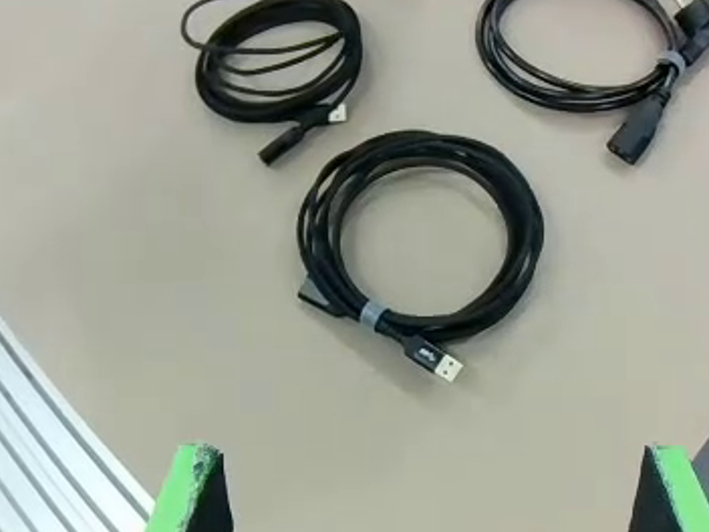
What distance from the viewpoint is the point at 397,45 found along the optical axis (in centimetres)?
54.4

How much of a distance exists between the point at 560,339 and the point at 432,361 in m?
0.082

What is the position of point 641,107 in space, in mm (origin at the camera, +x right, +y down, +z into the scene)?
(194, -112, 464)

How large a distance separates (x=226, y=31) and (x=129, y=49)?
3.74 inches

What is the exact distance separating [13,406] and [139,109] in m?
0.304

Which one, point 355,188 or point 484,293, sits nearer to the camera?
point 484,293

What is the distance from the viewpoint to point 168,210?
0.513 metres

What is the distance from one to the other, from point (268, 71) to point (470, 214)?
202 mm

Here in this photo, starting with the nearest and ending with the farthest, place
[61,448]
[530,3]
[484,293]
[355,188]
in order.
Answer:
[484,293], [355,188], [530,3], [61,448]

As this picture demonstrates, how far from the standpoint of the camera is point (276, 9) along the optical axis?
0.566m

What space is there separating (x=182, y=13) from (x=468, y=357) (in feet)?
1.292

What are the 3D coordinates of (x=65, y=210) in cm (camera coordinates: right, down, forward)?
(-22.3, -4.6, 53.1)

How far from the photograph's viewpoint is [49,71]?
604mm

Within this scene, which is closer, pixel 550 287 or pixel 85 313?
pixel 550 287

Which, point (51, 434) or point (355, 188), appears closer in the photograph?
point (355, 188)

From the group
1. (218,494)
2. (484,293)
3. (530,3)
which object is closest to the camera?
(218,494)

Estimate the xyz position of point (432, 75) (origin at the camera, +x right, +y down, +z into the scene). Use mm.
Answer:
(56, -142, 526)

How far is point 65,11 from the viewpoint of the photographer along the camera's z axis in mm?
637

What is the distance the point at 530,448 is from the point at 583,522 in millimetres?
53

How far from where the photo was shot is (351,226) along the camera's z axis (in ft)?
1.583

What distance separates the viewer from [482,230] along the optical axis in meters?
0.465

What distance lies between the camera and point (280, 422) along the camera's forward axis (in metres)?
0.433

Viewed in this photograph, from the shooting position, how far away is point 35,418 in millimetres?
621
